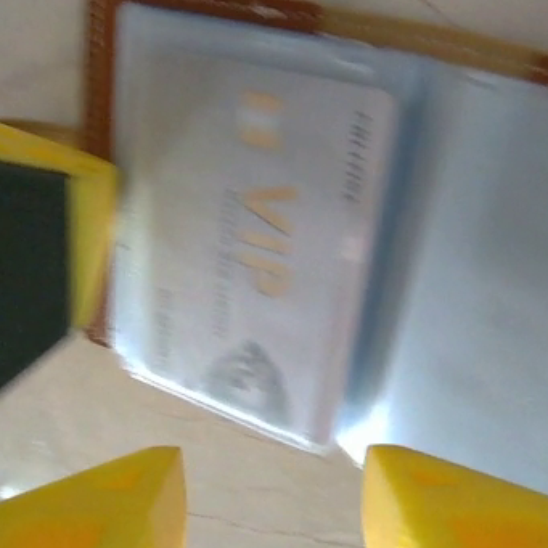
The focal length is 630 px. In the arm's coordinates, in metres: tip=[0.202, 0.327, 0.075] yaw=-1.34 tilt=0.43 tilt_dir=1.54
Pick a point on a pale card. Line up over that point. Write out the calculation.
Pale card: at (270, 256)
Going straight down, the gripper lands at: (367, 325)
Offset right in the picture ≈ -0.023 m
Offset up in the picture ≈ 0.014 m
Picture right, in the arm's axes = (cos(yaw), sin(yaw)) = (cos(-1.34), sin(-1.34)) = (0.229, -0.973)
Picture up, in the arm's axes = (-sin(yaw), cos(yaw)) = (0.973, 0.229)
Move = offset right × picture right + offset up × picture up = -0.023 × (0.229, -0.973) + 0.014 × (0.973, 0.229) = (0.008, 0.026) m
Goal = tip + move = (0.202, 0.327) + (0.008, 0.026) = (0.210, 0.353) m
Distance to move = √(0.008² + 0.026²) = 0.027 m
Already lined up (within 0.02 m)? 0.027 ≥ 0.02, so no
